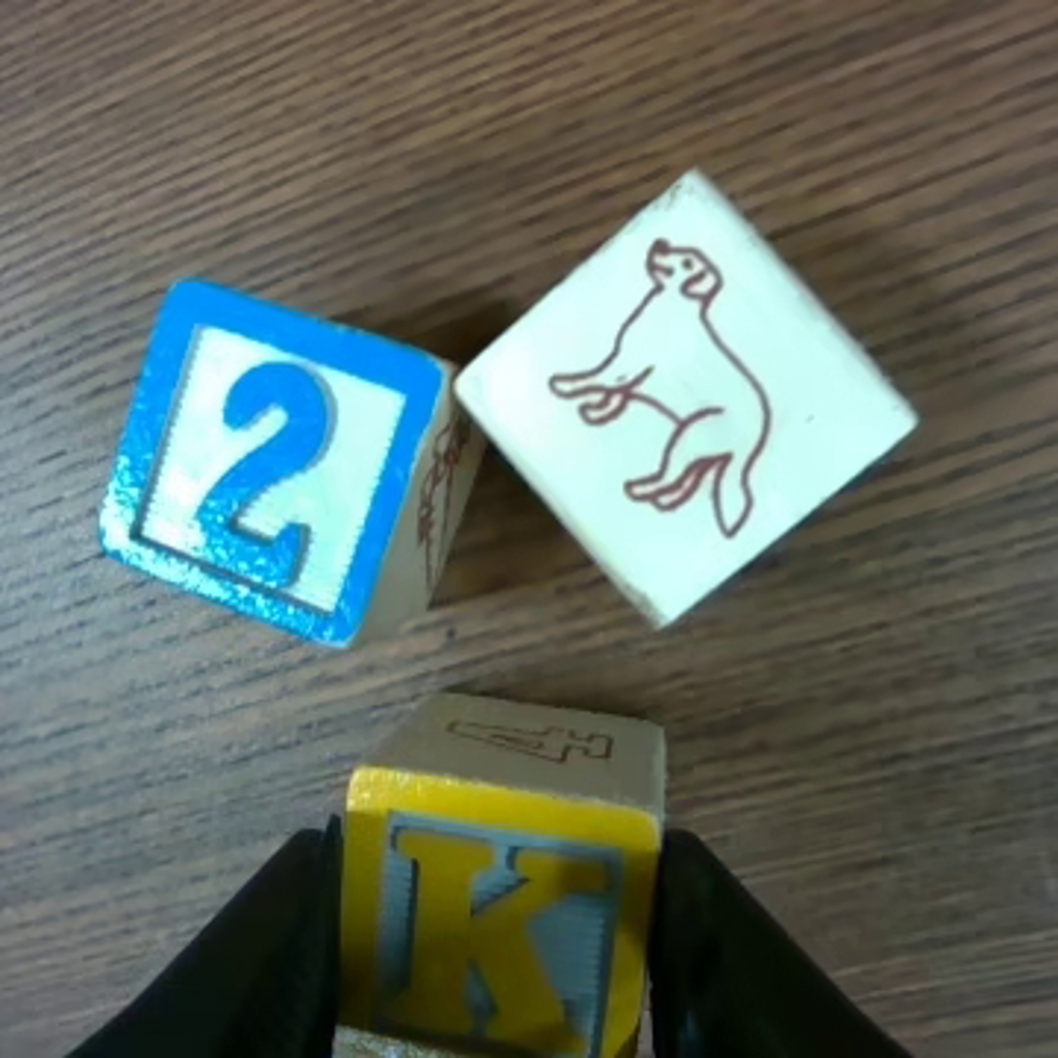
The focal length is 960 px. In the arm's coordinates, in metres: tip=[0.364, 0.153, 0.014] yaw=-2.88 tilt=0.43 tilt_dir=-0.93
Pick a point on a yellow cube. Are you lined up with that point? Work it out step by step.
Yellow cube: pixel (501, 836)
Spot straight below the gripper: (494, 876)
Offset right in the picture ~ 0.002 m
Offset up in the picture ~ 0.007 m
Picture right, in the arm's axes = (cos(yaw), sin(yaw)) = (cos(-2.88), sin(-2.88)) = (-0.966, -0.259)
Picture up, in the arm's axes = (-sin(yaw), cos(yaw)) = (0.259, -0.966)
Move = offset right * picture right + offset up * picture up = 0.002 * (-0.966, -0.259) + 0.007 * (0.259, -0.966) = (0.000, -0.007) m
Target = tip + move = (0.364, 0.153) + (0.000, -0.007) = (0.364, 0.146) m
Length of the move = sqrt(0.000**2 + (-0.007)**2) = 0.007 m
Lined up (within 0.02 m)? 0.007 < 0.02, so yes
